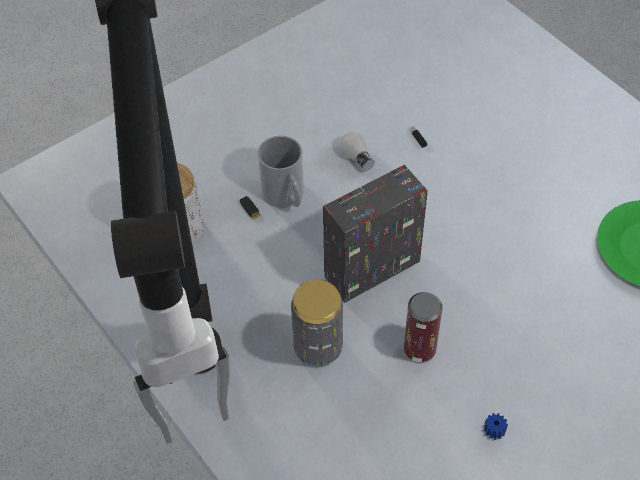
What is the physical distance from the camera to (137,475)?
251.1 centimetres

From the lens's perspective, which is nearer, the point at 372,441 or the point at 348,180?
the point at 372,441

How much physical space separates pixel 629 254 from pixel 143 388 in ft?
3.26

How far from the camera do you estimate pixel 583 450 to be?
1.60 meters

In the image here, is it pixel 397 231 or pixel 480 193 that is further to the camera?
pixel 480 193

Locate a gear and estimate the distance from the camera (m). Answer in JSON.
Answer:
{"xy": [495, 426], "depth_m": 1.605}

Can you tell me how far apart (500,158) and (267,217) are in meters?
0.45

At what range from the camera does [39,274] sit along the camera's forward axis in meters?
2.85

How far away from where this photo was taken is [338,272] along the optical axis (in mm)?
1720

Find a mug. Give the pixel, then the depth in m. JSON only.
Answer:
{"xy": [281, 181], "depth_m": 1.825}

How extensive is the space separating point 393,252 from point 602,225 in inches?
15.24

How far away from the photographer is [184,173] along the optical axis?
1.76m

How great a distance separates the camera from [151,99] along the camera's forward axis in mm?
1105

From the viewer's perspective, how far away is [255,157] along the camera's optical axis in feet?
6.42

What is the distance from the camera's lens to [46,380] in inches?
104.89

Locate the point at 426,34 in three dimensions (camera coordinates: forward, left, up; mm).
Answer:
(2141, -217, 418)

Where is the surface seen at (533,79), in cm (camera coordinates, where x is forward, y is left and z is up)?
(206.2, -41.8, 31.4)

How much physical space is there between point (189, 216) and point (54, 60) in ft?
5.77

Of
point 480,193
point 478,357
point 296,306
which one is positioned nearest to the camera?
point 296,306
